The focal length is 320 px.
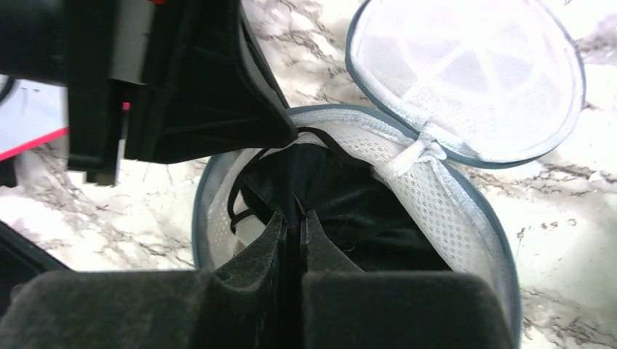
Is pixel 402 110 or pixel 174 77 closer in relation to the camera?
pixel 174 77

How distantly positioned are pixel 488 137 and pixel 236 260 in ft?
0.53

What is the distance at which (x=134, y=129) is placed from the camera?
0.374 feet

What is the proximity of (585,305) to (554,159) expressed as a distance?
112 mm

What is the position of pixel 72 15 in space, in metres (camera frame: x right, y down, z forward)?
(-0.052, -0.035, 0.068)

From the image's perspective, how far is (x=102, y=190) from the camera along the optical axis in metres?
0.31

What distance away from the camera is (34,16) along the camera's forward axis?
0.08 metres

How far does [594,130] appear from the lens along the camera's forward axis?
229 mm

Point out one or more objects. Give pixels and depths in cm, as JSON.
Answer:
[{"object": "black bra", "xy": [349, 196], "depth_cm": 16.0}]

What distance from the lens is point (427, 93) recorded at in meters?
0.19

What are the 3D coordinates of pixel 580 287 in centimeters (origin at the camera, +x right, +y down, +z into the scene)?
(20.3, 8.4, 23.5)

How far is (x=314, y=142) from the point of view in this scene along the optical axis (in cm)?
16.7

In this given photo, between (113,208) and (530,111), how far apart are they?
0.36 metres

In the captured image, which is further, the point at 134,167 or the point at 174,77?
the point at 134,167

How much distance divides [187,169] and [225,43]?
0.22 meters

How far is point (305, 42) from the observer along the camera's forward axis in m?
0.27

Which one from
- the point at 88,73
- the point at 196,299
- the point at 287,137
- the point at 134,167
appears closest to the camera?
the point at 196,299

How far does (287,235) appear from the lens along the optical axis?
11.3cm
